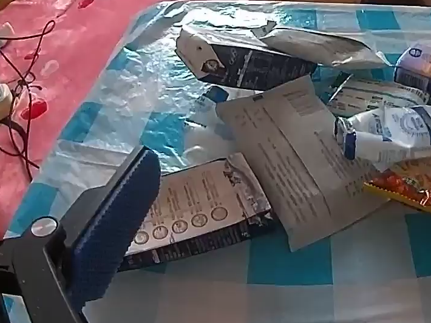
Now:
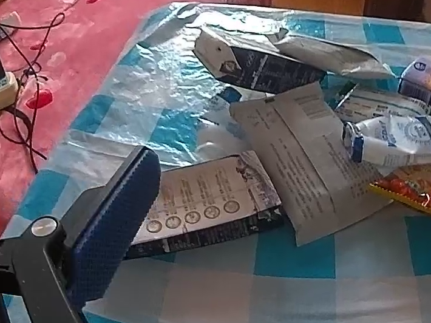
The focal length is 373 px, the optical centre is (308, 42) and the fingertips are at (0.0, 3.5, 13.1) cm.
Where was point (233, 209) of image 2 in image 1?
[221, 216]
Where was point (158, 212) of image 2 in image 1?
[146, 221]
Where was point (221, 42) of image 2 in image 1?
[202, 40]
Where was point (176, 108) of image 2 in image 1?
[164, 111]
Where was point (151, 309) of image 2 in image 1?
out of view
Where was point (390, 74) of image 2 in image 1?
[384, 63]
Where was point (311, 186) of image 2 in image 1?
[303, 187]
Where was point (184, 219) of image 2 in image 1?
[171, 229]
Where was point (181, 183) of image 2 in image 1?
[168, 191]
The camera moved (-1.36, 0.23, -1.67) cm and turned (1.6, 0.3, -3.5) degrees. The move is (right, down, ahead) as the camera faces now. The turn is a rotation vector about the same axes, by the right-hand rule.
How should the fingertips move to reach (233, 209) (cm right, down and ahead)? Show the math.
Same point in image 1: (221, 216)
Lens distortion: too large to triangulate
Estimated depth ≈ 23.5 cm
Right of the camera ≈ -5.1 cm
Down from the camera ≈ 11.5 cm
From the fingertips = (right, down, depth) - fingertips = (-5.1, 11.5, 23.5) - (0.0, 3.5, 13.1) = (-5.1, 8.0, 10.4) cm
Would the fingertips close on that exact spot? no
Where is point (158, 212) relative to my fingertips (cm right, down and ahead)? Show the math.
Same point in image 1: (146, 221)
Lens distortion: too large to triangulate
Estimated depth ≈ 22.5 cm
Right of the camera ≈ -10.4 cm
Down from the camera ≈ 11.8 cm
From the fingertips = (right, down, depth) - fingertips = (-10.4, 11.8, 22.5) - (0.0, 3.5, 13.1) = (-10.4, 8.3, 9.4) cm
Would the fingertips close on that exact spot? no
